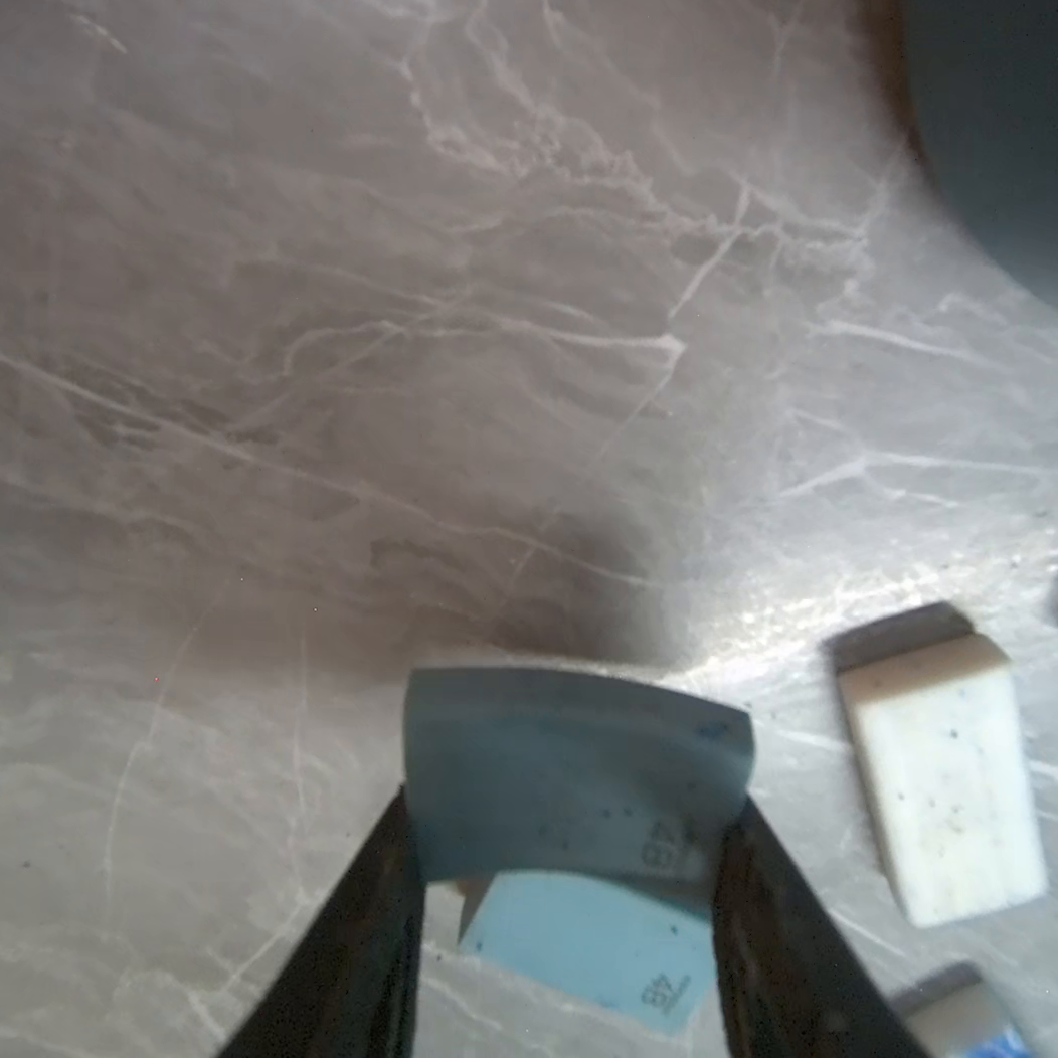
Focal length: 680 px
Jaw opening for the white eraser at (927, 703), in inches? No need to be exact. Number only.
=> 1
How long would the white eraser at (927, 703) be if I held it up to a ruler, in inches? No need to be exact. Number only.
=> 2
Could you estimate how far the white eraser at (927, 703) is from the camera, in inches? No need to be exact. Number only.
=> 4
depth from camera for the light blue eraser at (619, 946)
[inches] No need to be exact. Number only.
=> 5
